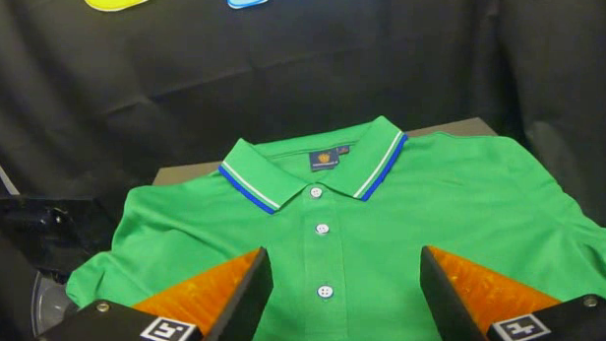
What is the range offset of the green polo shirt at (344, 225) behind point (393, 291)? Tell me briefly.
Answer:
Close to 5 cm.
Report the depth value at point (111, 20). Tell me briefly.
Answer:
63 cm from the camera.
Looking at this photo, what's the depth of point (448, 232)? Tell me briefly.
Answer:
Roughly 21 cm.
What's the distance to point (353, 199) from the camera position? Answer in a sentence.
Answer:
That's 26 cm.
